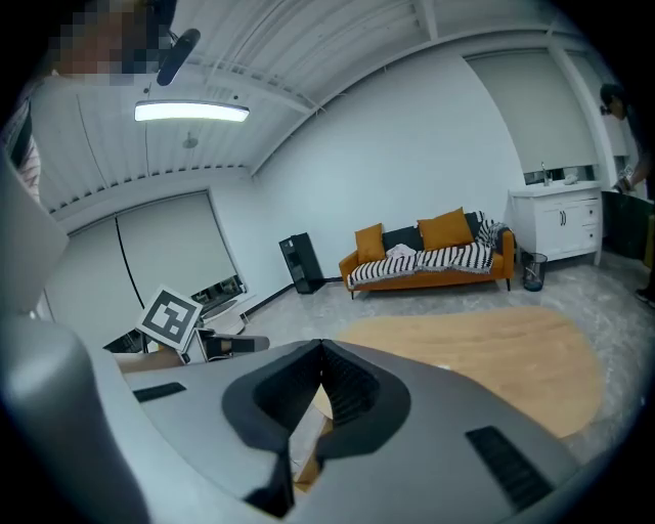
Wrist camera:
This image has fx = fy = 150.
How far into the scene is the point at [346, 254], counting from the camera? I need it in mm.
It's roughly 2412 millimeters from the lens.

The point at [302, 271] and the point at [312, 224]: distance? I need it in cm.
Approximately 81.2 centimeters.

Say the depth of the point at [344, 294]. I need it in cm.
Depth: 216.5 centimeters.

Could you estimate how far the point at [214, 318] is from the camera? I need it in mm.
That's 1895 millimeters.

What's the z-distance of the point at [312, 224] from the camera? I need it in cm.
Around 256.0 centimeters.

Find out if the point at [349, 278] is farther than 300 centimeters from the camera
No

